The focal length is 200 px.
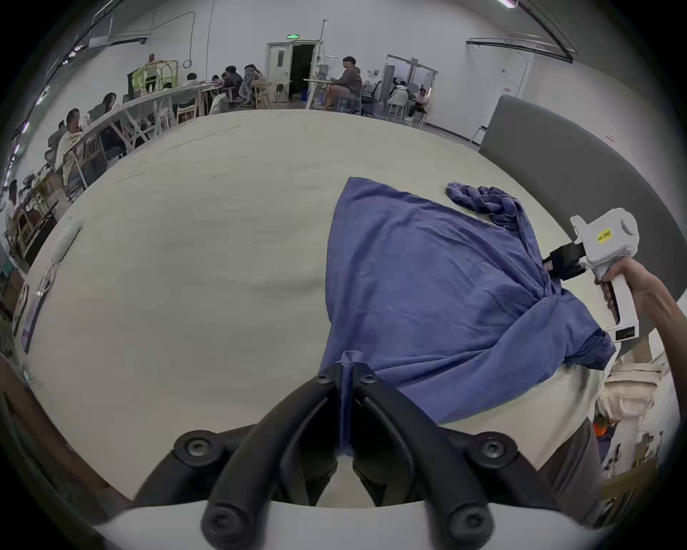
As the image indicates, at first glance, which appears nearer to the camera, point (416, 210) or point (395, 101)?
point (416, 210)

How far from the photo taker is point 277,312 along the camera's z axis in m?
0.166

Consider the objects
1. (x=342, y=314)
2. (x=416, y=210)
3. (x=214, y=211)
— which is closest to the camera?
(x=342, y=314)

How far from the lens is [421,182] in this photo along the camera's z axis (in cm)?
38.5

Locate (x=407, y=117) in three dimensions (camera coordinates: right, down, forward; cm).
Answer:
(196.4, -485.6, 485.7)

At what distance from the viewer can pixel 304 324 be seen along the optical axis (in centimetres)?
16.4

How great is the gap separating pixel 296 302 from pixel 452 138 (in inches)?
285.24

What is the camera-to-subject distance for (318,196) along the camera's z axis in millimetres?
285

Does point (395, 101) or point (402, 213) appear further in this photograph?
point (395, 101)

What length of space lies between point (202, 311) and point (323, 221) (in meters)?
0.172

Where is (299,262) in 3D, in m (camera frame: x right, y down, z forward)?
(-0.045, -0.014, 0.203)

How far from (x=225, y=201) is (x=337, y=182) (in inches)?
7.11

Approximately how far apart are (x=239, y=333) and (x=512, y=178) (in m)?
1.372

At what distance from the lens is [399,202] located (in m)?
0.305

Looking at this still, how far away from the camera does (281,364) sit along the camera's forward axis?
0.461 feet

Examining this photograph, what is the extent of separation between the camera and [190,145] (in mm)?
414

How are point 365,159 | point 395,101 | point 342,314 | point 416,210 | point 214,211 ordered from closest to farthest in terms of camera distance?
point 342,314, point 214,211, point 416,210, point 365,159, point 395,101

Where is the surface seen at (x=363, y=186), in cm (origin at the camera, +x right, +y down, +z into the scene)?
(3.2, -14.9, 31.7)

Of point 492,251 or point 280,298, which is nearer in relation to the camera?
point 280,298

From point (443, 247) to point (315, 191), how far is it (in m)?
0.200

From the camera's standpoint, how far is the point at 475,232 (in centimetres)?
27.4

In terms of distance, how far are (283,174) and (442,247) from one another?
0.281 metres

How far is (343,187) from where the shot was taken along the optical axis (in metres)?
0.313
